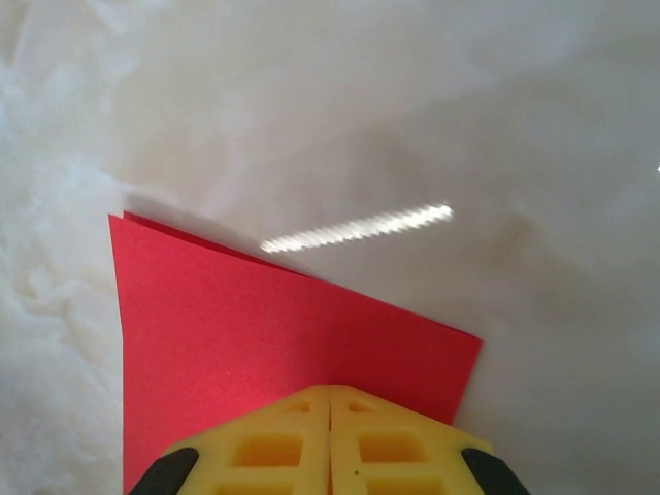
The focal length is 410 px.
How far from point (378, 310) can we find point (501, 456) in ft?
0.121

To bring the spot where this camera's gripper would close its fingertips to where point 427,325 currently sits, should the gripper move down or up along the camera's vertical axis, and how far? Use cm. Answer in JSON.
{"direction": "up", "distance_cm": 2.1}

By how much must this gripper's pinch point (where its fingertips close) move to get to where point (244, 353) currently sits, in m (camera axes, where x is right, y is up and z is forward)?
(-0.022, 0.011, 0.006)

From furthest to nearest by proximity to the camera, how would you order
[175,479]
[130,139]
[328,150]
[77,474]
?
1. [77,474]
2. [130,139]
3. [328,150]
4. [175,479]

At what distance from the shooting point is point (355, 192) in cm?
7.9

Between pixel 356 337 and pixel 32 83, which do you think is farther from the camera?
pixel 32 83

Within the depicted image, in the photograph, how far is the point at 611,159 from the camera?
0.199 ft

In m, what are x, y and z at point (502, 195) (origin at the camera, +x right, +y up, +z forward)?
(0.029, 0.010, 0.068)

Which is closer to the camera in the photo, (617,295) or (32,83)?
(617,295)

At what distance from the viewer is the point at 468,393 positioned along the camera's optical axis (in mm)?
79

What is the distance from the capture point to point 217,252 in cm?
9.4

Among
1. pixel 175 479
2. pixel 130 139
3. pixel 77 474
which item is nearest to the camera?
pixel 175 479

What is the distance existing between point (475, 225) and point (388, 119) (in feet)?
0.081

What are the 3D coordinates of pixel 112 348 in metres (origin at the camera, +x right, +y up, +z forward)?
(-0.067, -0.030, 0.124)

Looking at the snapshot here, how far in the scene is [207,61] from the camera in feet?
0.283

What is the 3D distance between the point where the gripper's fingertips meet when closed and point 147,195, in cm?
6.9

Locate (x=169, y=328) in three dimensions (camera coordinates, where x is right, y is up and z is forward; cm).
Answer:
(-4.3, -2.1, 10.9)

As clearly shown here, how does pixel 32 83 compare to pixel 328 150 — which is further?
pixel 32 83

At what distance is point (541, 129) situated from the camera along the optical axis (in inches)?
2.51

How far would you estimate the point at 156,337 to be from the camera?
0.368ft

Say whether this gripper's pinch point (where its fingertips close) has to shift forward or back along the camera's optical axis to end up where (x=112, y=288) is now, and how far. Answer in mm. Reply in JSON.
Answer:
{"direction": "forward", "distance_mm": 24}

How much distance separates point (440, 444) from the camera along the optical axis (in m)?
0.064

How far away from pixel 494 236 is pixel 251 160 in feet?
0.170

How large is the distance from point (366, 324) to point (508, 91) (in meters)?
0.049

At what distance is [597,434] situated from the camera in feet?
0.230

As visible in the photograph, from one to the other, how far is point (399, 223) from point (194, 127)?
52mm

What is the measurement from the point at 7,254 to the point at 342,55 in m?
0.134
